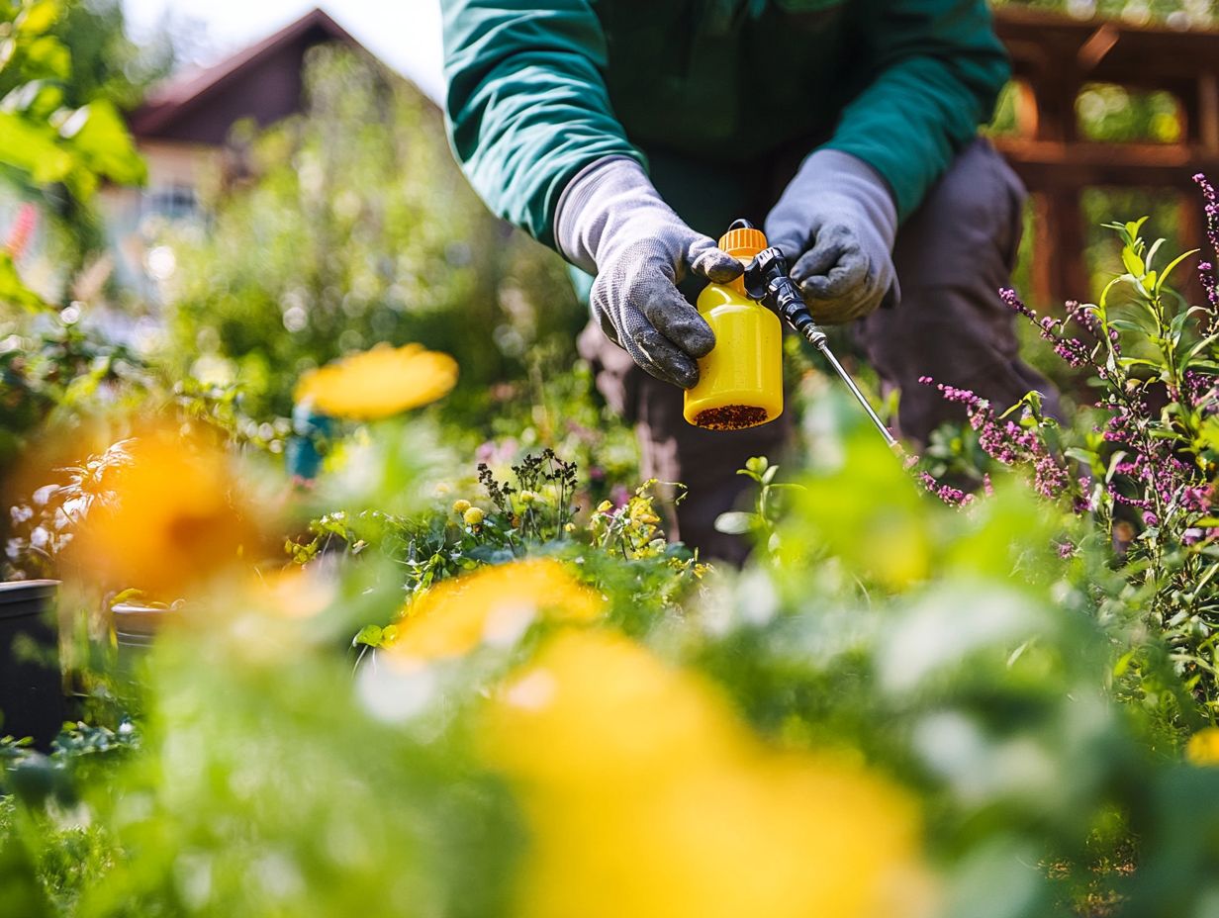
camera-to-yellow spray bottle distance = 1.5 m
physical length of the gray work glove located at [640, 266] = 0.2 m
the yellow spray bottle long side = 0.2 m
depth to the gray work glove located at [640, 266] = 1.5 m
